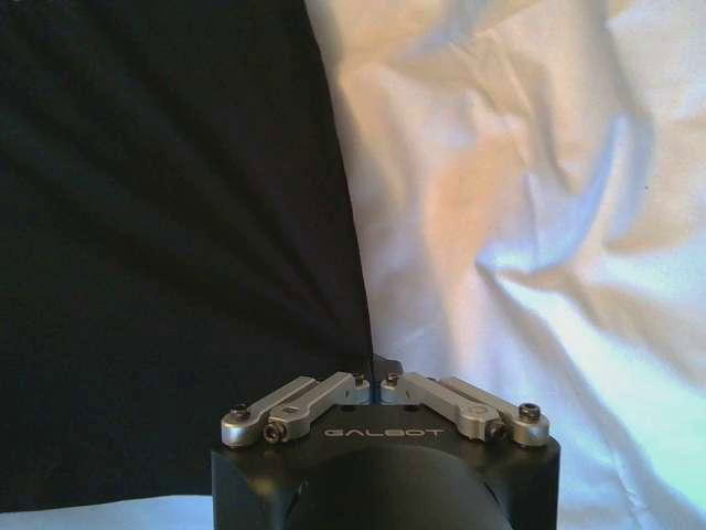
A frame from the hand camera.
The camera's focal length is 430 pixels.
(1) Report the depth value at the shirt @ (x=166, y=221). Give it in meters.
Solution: 0.286 m
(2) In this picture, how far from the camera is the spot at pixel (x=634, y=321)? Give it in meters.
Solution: 0.246 m
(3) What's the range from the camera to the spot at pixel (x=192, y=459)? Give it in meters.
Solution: 0.255 m
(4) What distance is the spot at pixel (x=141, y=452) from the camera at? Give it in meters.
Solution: 0.262 m
